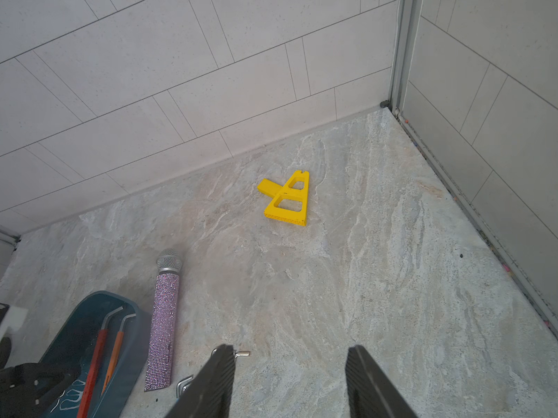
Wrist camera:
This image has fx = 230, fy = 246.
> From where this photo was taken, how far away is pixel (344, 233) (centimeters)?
It's roughly 44.7 centimeters from the lens.
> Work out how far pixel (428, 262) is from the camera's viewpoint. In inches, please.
About 14.8 inches from the camera.
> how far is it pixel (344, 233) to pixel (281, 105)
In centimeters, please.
About 33.7 centimeters.
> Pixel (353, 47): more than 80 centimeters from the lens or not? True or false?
False.
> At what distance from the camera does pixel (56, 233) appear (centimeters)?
It's roughly 70.9 centimeters from the lens.
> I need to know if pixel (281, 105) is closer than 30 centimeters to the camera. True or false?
False.
